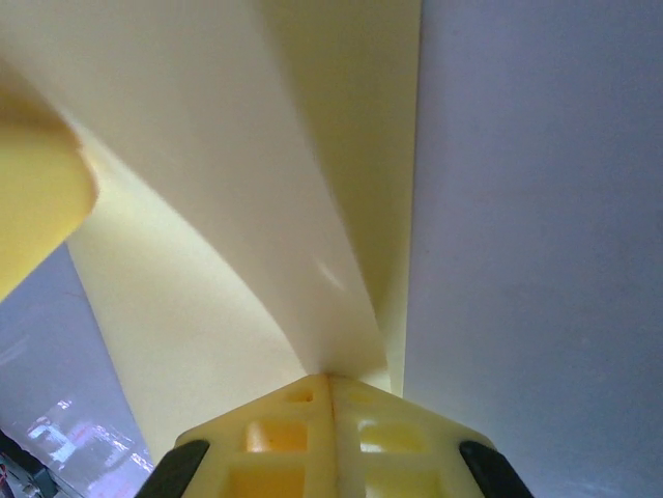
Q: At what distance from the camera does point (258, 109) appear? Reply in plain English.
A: Measured from the camera, point (258, 109) is 6.1 centimeters away.
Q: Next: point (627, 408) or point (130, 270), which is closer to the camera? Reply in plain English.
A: Looking at point (627, 408) and point (130, 270), what sits nearer the lens is point (627, 408).
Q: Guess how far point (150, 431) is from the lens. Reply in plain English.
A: The z-distance from the camera to point (150, 431) is 16.7 centimeters.
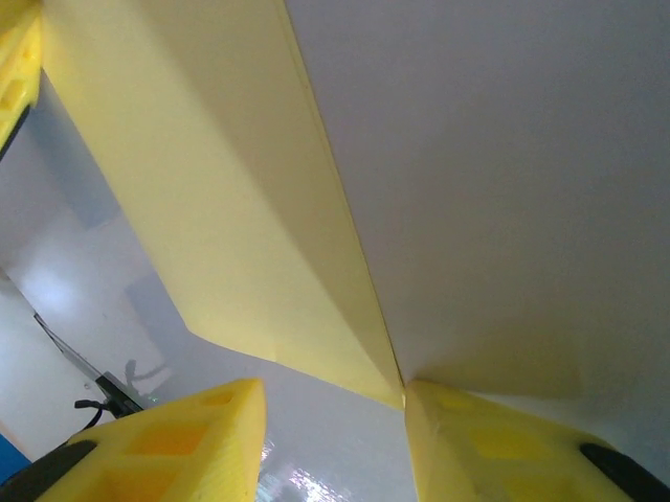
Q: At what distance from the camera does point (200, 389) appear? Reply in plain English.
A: Measured from the camera, point (200, 389) is 21.9 centimeters away.
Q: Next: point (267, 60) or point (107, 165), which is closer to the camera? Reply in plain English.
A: Looking at point (267, 60) and point (107, 165), what sits nearer the lens is point (267, 60).
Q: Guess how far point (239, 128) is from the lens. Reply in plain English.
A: The z-distance from the camera to point (239, 128) is 8.0 centimeters.
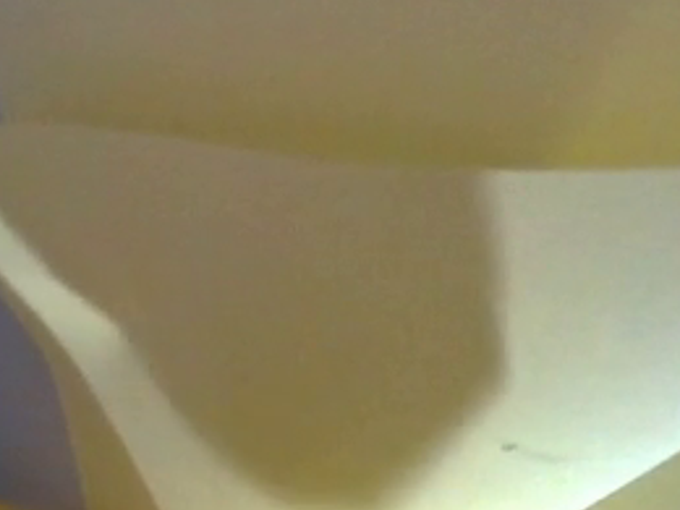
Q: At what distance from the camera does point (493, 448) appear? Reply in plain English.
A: Measured from the camera, point (493, 448) is 9.0 centimeters away.
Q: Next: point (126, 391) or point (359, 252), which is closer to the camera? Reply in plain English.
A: Looking at point (126, 391) and point (359, 252), what sits nearer the lens is point (359, 252).
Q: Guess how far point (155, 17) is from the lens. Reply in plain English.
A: The z-distance from the camera to point (155, 17) is 9.1 centimeters.
